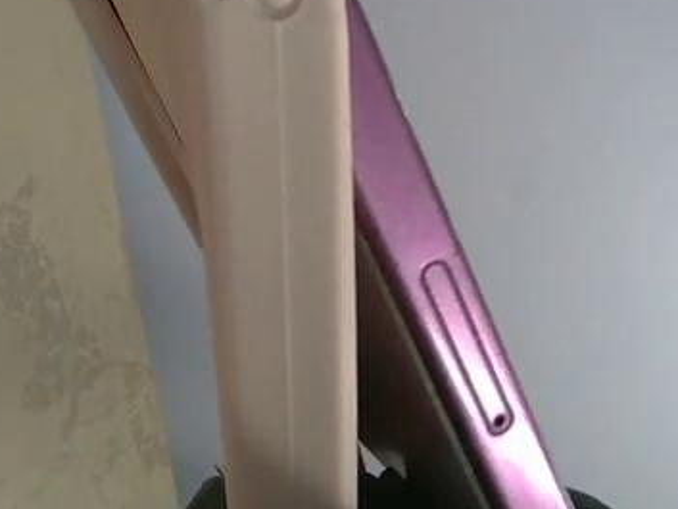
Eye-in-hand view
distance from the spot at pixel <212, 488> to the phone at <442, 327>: 34 mm
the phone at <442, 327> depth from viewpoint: 71 mm
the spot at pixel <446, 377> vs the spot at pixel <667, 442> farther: The spot at pixel <667, 442>
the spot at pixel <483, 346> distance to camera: 74 mm
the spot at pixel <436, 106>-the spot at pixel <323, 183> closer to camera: The spot at pixel <323, 183>
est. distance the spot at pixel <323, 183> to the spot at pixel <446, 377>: 24 mm
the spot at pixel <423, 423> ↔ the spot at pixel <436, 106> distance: 691 mm
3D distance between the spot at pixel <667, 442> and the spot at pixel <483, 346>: 763 mm
